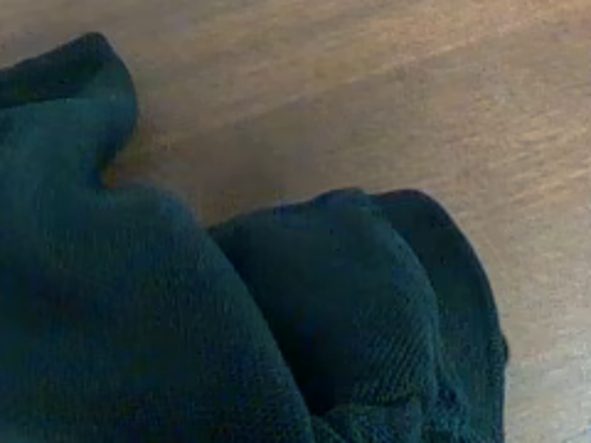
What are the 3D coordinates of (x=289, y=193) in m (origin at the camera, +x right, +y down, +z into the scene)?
(-0.002, -0.015, 0.428)

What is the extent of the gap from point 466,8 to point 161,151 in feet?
0.637

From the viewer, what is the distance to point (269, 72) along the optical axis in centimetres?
44.1

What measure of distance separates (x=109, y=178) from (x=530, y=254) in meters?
0.228

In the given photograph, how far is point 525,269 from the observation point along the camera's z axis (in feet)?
1.411

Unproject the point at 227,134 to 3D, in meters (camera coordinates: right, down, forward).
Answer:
(-0.035, -0.046, 0.431)

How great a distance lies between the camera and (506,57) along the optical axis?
45.8 cm

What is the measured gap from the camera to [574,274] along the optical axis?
432 mm

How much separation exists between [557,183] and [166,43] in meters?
0.230

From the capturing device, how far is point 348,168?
43.4cm

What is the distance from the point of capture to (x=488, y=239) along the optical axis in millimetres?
432

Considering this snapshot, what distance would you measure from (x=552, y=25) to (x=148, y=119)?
24.0 cm

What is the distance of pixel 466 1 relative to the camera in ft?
1.520

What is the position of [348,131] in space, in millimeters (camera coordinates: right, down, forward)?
(30, -49, 438)

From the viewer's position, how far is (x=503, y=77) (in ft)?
1.493

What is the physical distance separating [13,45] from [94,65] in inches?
1.98

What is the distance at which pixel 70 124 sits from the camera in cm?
38.1
